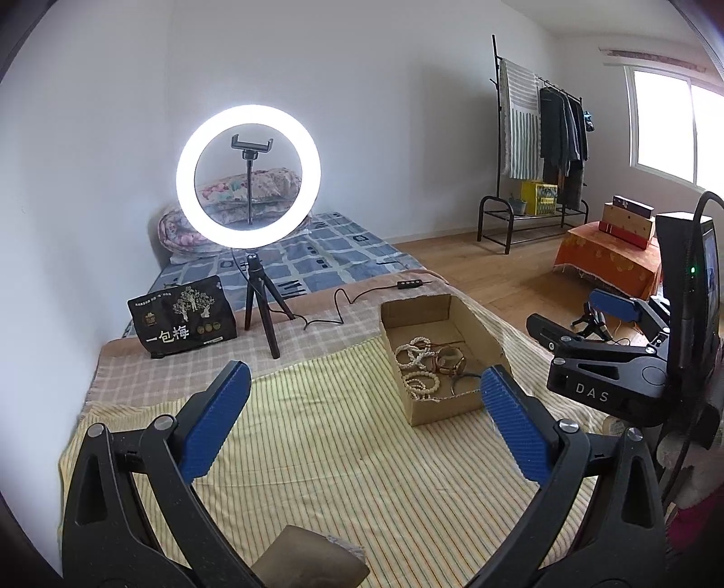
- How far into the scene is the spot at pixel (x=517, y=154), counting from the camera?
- around 166.6 centimetres
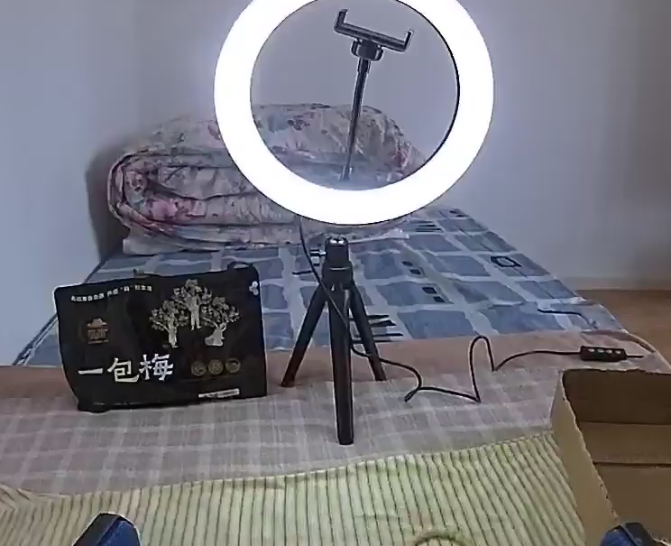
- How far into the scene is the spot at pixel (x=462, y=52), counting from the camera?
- around 48.2 centimetres
